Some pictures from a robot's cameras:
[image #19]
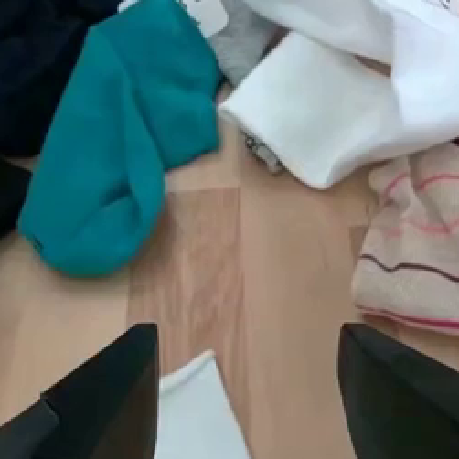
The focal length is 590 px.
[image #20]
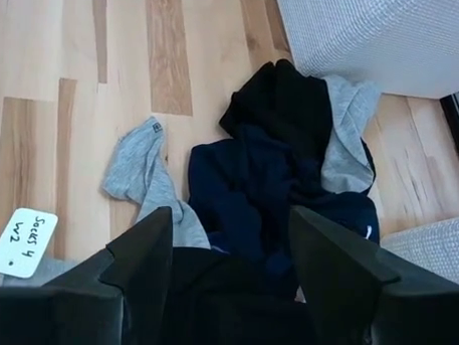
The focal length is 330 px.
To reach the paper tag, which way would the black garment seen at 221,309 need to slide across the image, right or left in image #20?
Left
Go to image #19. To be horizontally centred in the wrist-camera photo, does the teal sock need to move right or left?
Right
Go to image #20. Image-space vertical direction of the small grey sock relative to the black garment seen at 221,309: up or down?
Up
